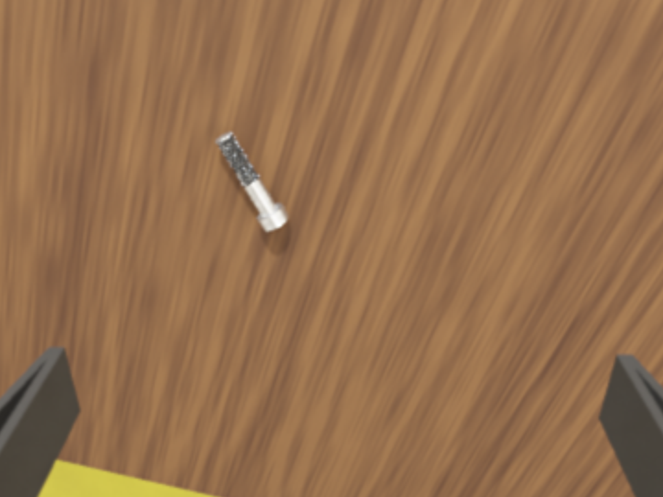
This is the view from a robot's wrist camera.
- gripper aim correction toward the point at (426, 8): right by 2.3 cm, then up by 4.7 cm
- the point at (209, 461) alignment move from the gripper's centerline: left by 5.4 cm, then down by 13.0 cm
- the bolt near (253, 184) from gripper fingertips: 10.2 cm
